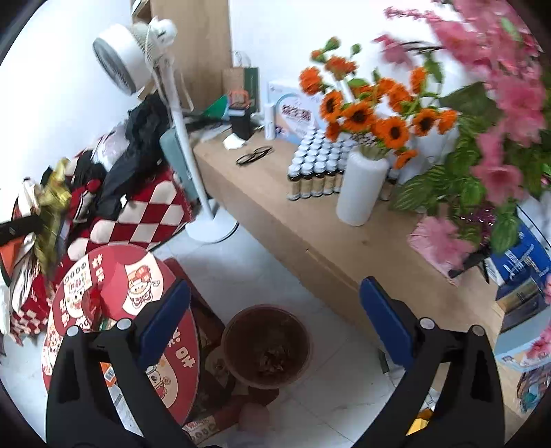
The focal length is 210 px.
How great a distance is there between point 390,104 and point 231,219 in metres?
0.936

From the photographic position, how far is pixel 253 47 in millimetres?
720

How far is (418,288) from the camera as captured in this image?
1.347ft

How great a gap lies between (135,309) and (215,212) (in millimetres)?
782

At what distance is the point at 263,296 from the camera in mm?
868

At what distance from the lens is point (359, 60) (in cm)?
48.0

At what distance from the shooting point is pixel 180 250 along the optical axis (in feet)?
3.351

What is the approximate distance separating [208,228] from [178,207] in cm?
19.4

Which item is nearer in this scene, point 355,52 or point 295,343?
point 355,52

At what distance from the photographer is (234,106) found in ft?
2.357

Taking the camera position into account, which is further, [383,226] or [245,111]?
[245,111]

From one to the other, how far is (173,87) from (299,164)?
533 millimetres

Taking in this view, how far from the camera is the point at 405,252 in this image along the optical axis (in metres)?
0.476

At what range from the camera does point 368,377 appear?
611 millimetres

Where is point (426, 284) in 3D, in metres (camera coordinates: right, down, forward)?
(0.374, 0.159, 0.414)

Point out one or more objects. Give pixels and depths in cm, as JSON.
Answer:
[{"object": "round brown trash bin", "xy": [265, 345], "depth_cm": 68.9}]

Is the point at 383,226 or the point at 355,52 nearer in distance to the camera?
the point at 355,52

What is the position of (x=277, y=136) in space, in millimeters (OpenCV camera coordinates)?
(6, -342, 819)
